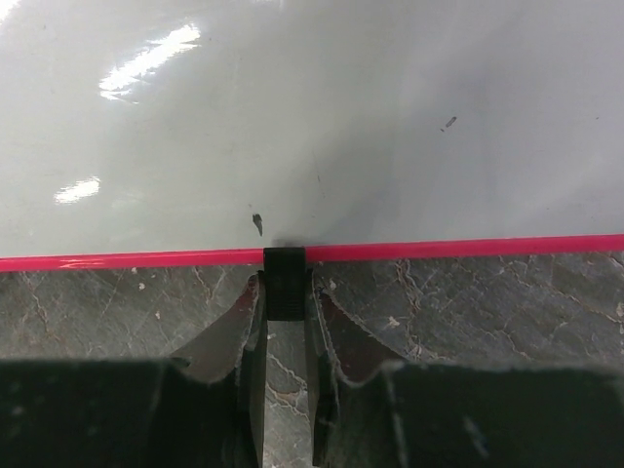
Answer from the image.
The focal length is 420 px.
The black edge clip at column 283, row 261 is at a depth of one hundred thirty-eight millimetres.
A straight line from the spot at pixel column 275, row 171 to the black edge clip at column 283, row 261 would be thirty-one millimetres long.
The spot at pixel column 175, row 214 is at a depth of one hundred forty-eight millimetres.
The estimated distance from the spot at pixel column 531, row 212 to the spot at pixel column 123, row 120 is one hundred forty-two millimetres.
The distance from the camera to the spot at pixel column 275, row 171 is one hundred forty-three millimetres.
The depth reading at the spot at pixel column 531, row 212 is one hundred forty-nine millimetres.
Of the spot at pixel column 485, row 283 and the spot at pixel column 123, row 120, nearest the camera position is the spot at pixel column 123, row 120.
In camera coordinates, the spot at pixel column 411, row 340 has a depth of one hundred fifty-eight millimetres.
